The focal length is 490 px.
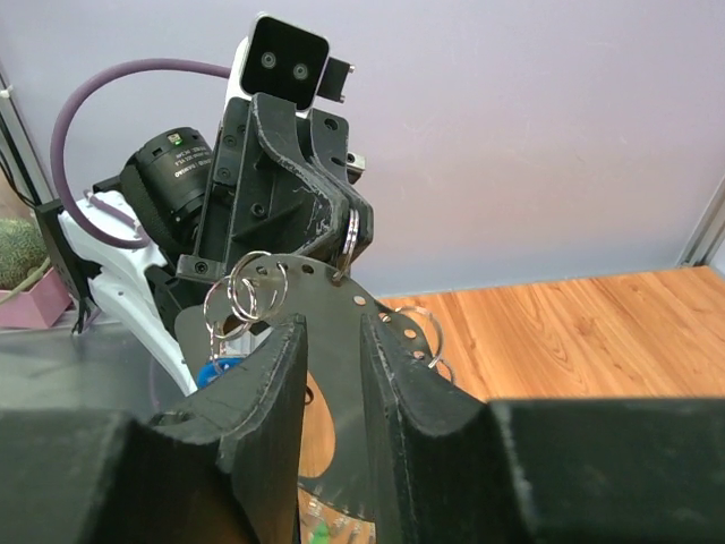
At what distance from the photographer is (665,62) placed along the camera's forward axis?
0.653m

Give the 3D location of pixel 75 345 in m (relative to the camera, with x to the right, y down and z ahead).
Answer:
(-0.409, 0.104, 0.669)

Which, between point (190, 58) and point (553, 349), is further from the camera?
point (553, 349)

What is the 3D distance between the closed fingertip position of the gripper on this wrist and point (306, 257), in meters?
0.025

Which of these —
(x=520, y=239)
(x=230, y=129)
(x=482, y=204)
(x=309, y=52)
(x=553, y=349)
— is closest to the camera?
(x=230, y=129)

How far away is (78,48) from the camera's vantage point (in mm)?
517

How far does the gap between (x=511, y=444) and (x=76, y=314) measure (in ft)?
2.636

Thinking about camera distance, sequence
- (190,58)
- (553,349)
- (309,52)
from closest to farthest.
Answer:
(309,52)
(190,58)
(553,349)

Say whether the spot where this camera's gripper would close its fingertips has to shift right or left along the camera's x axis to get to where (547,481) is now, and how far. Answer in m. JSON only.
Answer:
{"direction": "right", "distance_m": 0.026}

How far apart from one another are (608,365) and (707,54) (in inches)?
16.91

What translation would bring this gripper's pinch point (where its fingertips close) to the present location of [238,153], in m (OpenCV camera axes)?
(-0.045, -0.073, 0.078)

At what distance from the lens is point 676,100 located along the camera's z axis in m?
0.691

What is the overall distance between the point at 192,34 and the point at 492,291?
553 millimetres

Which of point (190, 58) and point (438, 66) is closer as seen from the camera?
point (190, 58)

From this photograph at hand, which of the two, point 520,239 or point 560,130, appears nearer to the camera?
point 560,130

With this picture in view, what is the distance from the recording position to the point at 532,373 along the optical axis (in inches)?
25.76

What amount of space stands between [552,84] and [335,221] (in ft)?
1.974

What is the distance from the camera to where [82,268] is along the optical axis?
0.492 meters

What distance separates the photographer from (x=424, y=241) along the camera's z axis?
769mm

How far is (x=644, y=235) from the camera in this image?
0.838 meters

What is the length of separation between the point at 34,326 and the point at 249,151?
641mm

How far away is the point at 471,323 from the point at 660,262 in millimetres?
415

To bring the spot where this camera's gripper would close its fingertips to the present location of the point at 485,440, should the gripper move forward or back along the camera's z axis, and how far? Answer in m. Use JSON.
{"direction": "back", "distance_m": 0.111}

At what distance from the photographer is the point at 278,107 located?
9.03 inches

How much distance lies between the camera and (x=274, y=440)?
8.0 centimetres

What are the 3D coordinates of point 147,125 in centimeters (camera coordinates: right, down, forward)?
(-26.5, -18.1, 58.3)

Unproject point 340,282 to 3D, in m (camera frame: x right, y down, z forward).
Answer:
(-0.007, 0.003, 0.155)
